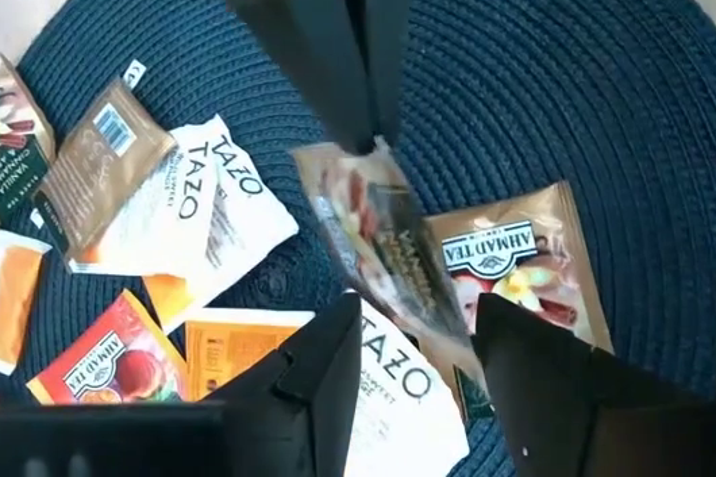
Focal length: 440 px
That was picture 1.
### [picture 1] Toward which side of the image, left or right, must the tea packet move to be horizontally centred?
right

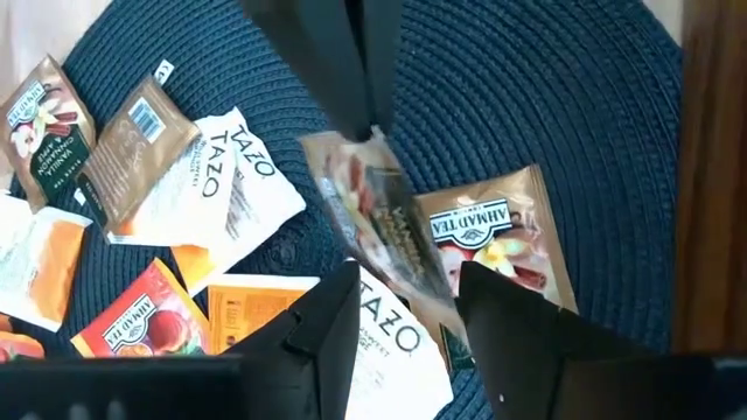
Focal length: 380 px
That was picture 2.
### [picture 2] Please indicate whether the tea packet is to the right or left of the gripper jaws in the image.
left

